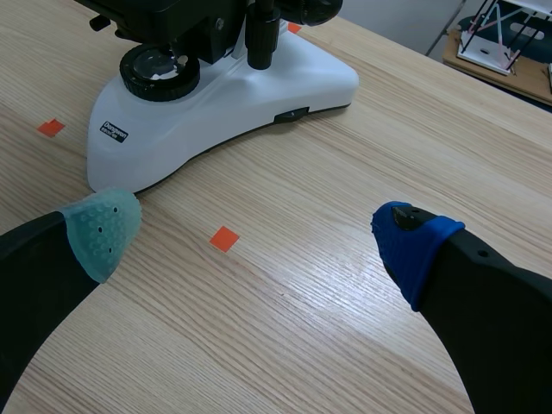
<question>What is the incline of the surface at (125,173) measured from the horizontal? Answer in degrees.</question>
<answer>roughly 68°</answer>
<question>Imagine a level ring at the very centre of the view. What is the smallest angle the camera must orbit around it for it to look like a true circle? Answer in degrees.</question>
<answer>roughly 30°</answer>
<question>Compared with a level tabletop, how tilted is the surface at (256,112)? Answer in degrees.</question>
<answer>roughly 88°</answer>
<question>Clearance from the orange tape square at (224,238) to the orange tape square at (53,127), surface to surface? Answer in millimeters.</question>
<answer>roughly 196 mm</answer>
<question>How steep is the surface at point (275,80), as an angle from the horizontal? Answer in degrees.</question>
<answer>roughly 19°</answer>
